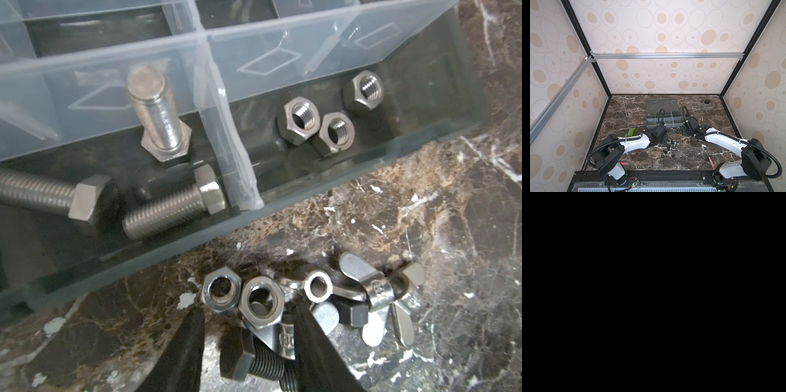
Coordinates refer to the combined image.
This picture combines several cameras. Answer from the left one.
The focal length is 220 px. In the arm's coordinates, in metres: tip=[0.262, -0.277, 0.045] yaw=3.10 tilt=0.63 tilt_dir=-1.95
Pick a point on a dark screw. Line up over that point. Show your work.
Dark screw: at (253, 366)
Spot straight below the gripper: (234, 300)
Error right in the picture ≈ 0.009 m
Error up in the picture ≈ -0.030 m
Picture right, in the arm's axes = (cos(yaw), sin(yaw)) = (cos(3.10), sin(3.10)) = (-0.999, 0.042)
Picture up, in the arm's axes = (-sin(yaw), cos(yaw)) = (-0.042, -0.999)
Move = error right * picture right + error up * picture up = 0.009 * (-0.999, 0.042) + (-0.030) * (-0.042, -0.999) = (-0.008, 0.030) m
New position = tip + move = (0.262, -0.277) + (-0.008, 0.030) = (0.254, -0.247) m
Distance to move = sqrt((-0.008)^2 + 0.030^2) = 0.031 m
Lined up before moving (within 0.02 m)? 0.031 >= 0.02, so no
